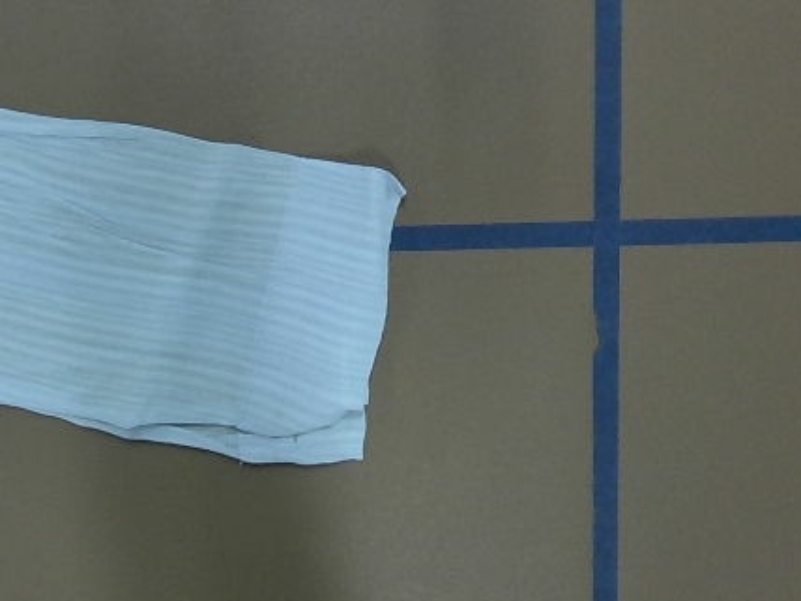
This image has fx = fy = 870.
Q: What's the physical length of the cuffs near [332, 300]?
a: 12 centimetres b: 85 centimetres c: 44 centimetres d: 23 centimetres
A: a: 12 centimetres
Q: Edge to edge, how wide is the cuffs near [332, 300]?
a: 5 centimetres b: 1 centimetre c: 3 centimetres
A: a: 5 centimetres
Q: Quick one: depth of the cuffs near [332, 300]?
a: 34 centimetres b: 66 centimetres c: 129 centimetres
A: a: 34 centimetres
